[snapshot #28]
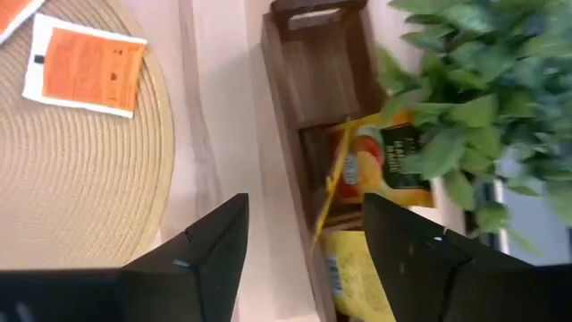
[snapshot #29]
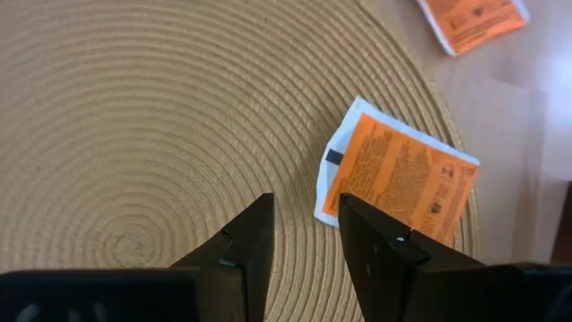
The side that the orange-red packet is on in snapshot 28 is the left.
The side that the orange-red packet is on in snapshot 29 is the right.
